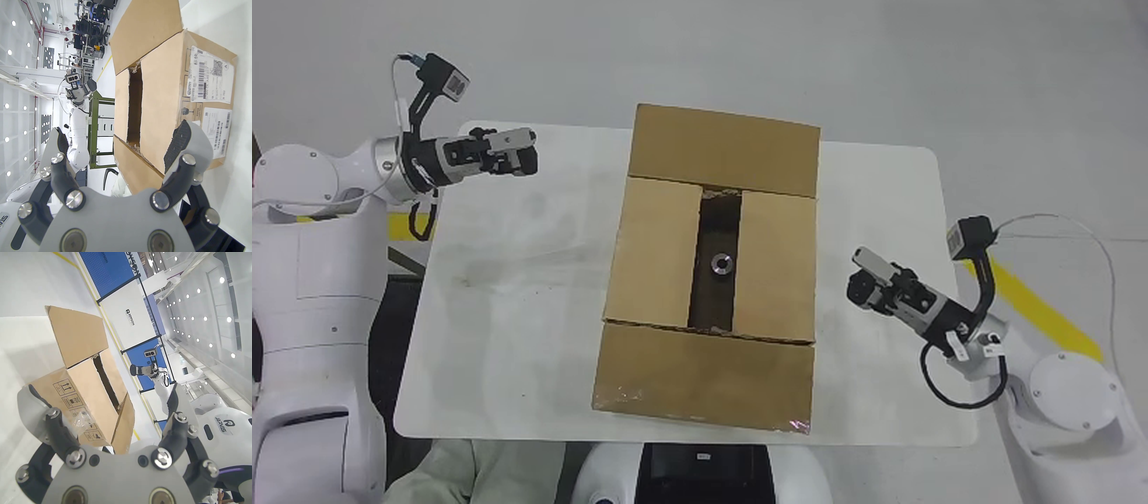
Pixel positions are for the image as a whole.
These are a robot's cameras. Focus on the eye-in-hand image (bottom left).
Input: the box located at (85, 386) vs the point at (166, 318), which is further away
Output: The point at (166, 318).
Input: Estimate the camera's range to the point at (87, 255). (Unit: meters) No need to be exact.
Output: About 2.33 m.
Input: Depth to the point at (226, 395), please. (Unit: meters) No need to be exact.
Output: About 5.05 m.
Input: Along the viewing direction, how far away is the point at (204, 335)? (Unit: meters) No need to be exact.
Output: About 6.12 m.
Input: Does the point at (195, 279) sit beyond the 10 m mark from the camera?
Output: No.
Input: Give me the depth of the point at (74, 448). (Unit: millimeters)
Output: About 59 mm.
